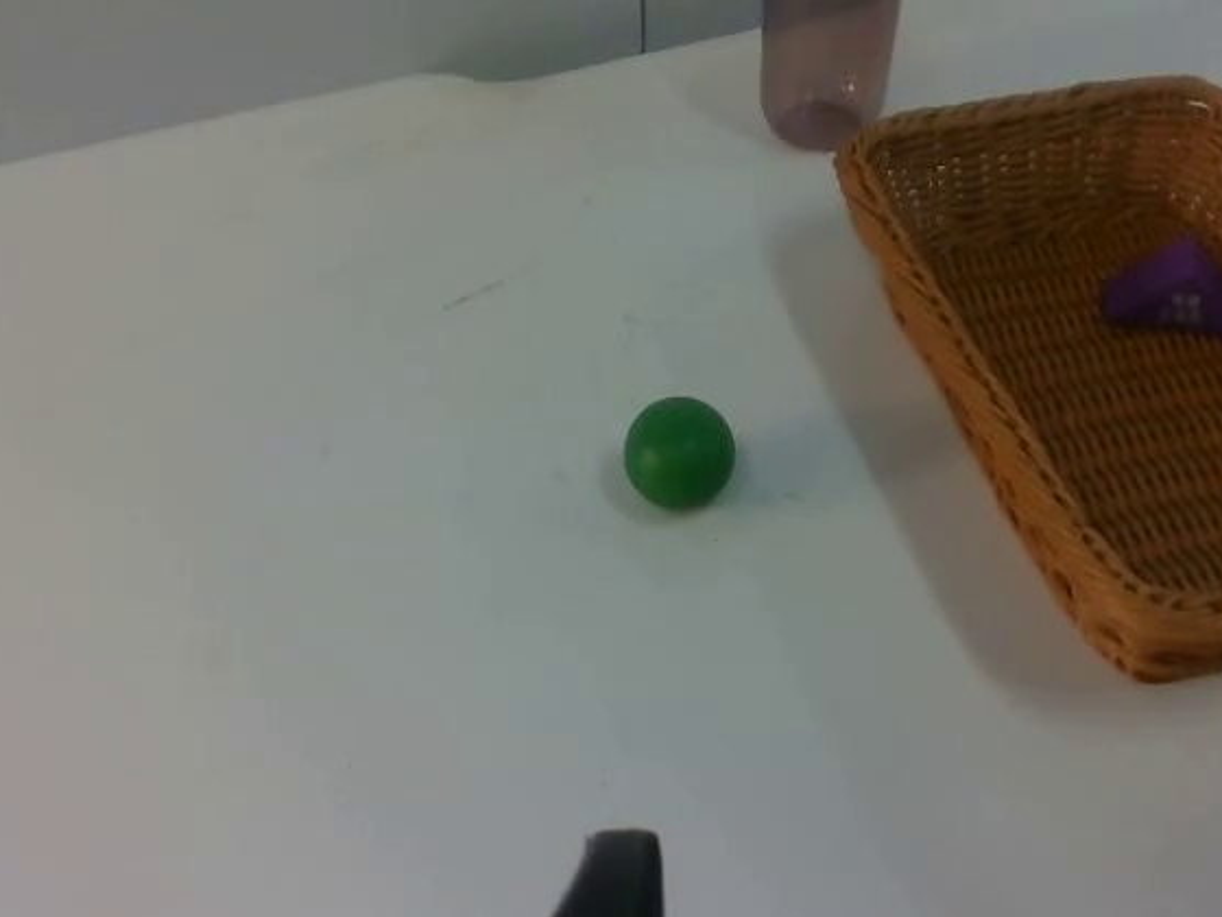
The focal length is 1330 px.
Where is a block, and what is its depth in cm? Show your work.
Position in the image: (1177, 289)
Edge pixels: (1172, 328), (1180, 237)
Size in the image = sqrt((1180 - 1172)^2 + (328 - 237)^2) = 91 px
Real size: about 4.0 cm
Depth = focal length * real size / size in the image = 1330 * 4.0 / 91 = 58.5 cm
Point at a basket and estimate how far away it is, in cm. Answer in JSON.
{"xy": [974, 413], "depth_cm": 50.0}
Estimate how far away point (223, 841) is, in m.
0.441
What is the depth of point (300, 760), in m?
0.462
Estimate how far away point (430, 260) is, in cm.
65.1
